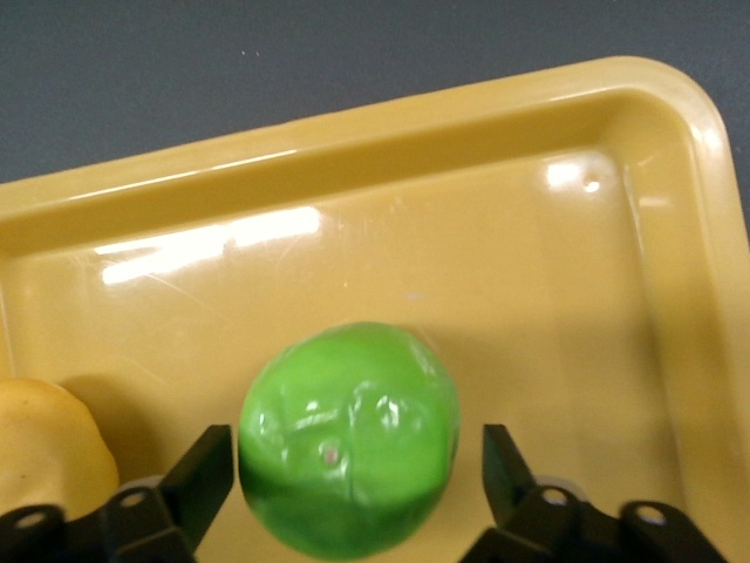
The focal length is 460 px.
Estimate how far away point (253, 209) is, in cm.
19.7
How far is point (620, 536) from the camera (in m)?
0.098
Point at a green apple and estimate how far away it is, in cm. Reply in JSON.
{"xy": [348, 435], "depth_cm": 12.1}
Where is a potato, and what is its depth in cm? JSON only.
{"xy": [48, 446], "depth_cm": 15.9}
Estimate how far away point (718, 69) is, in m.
0.186
